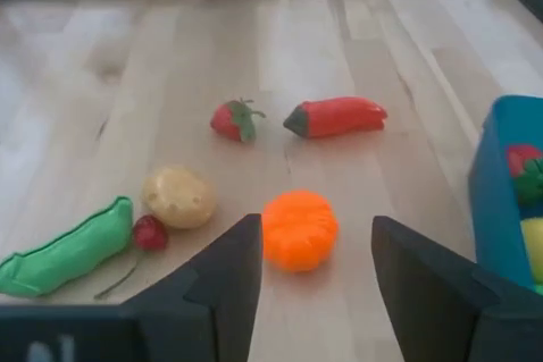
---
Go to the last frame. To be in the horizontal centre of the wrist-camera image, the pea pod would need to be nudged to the right.
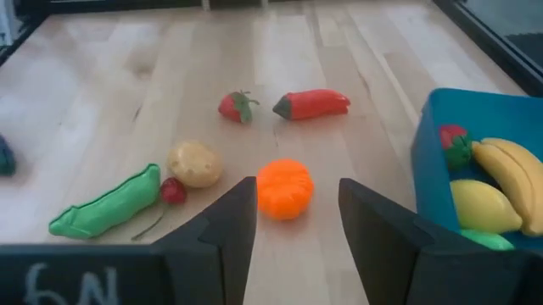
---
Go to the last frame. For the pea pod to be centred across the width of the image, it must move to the right.
